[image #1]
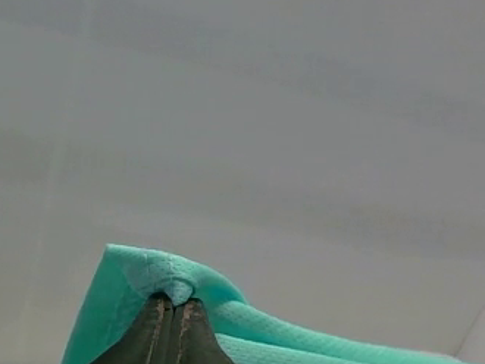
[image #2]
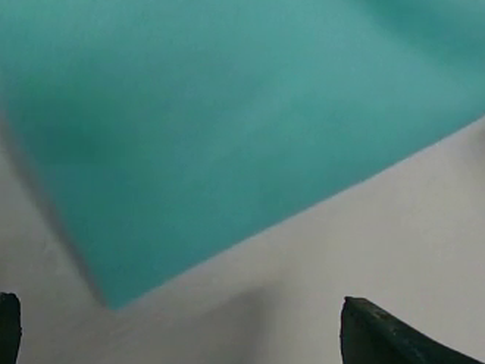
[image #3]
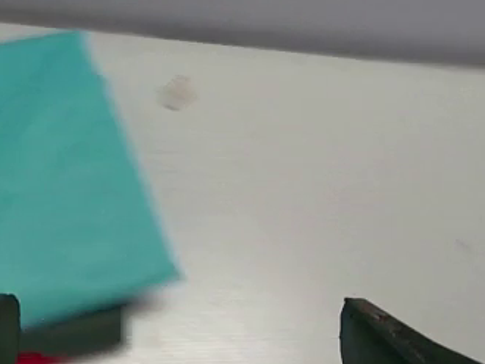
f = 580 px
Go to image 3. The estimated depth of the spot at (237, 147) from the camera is 18 inches.
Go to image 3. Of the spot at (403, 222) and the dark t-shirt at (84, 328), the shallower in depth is the dark t-shirt at (84, 328).
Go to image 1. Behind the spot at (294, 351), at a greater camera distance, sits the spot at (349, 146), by 28 inches.
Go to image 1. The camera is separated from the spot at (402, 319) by 41 inches.
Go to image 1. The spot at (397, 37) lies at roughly 32 inches from the camera.
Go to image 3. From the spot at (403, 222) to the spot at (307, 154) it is 4 inches.
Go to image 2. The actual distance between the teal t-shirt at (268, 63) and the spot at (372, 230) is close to 3 inches.
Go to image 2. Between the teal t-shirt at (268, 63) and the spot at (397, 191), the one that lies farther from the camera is the spot at (397, 191).
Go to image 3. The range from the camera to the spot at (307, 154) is 19 inches.
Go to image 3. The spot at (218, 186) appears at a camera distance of 17 inches.
